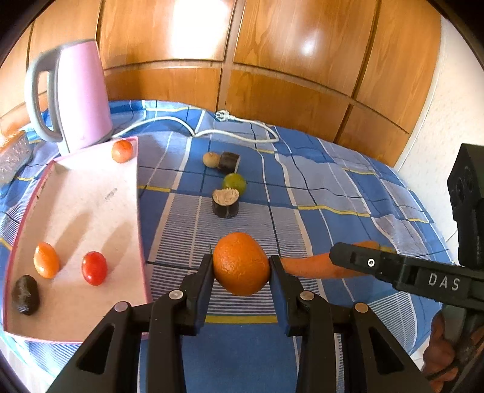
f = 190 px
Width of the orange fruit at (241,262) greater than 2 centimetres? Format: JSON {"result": true}
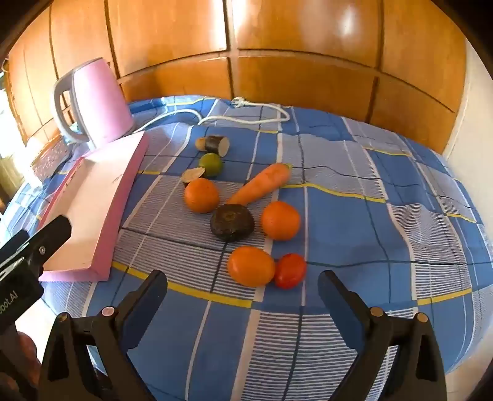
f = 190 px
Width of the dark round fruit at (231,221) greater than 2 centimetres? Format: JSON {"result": true}
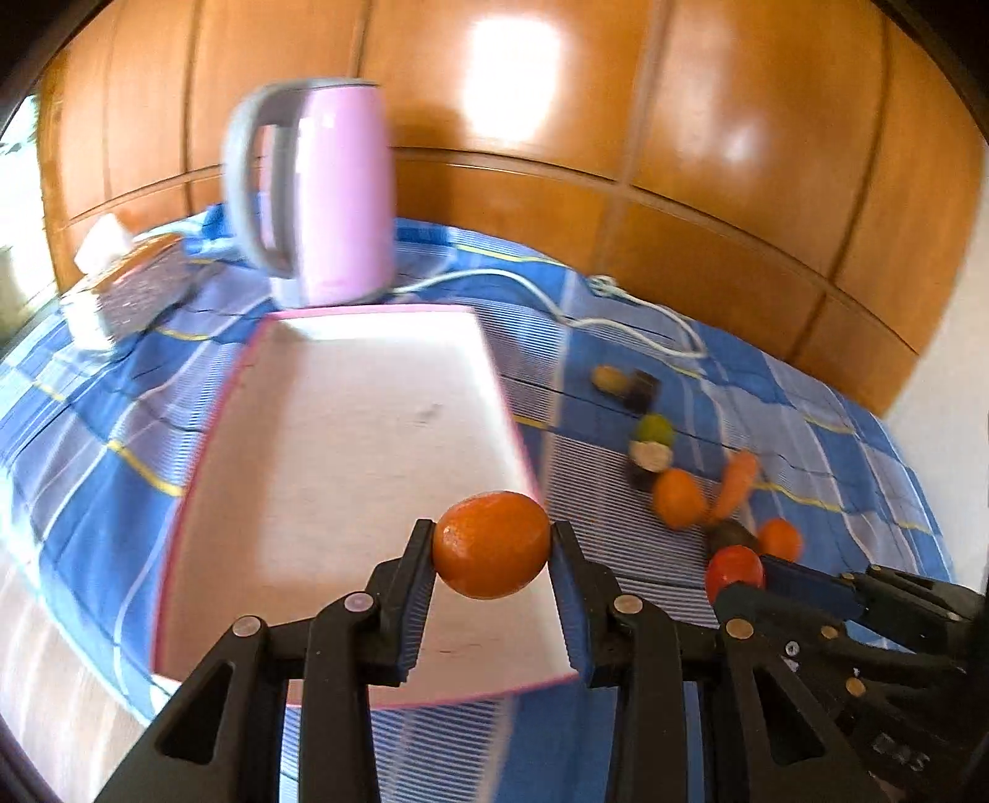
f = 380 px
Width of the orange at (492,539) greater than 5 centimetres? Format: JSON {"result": false}
